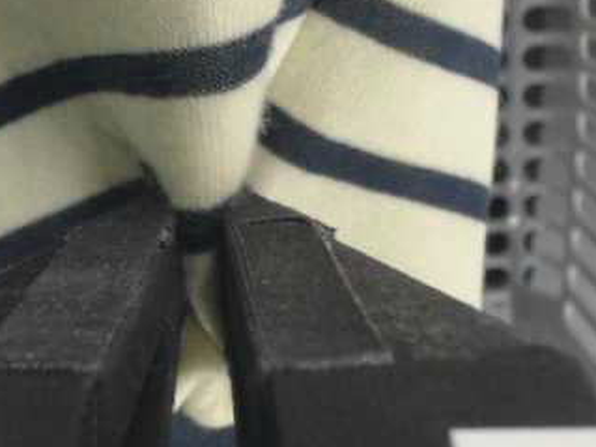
**Check whether the distance from the camera to point <161, 73> is below 40 cm. Answer yes or no.**
yes

**How far back from the lens is point <167, 10>?**
The depth is 15.1 cm.

**What's the range from the camera to point <383, 159>?**
It's roughly 16.9 cm from the lens.

**Tell me if point <578, 313> is beyond 70 cm from the camera. Answer yes or no.**
no

**how far apart point <161, 73> and point <578, 313>**
Best guess: 33.8 cm.

**From this vantage point, how far off is point <540, 115>?**
Somewhere near 45.6 cm.

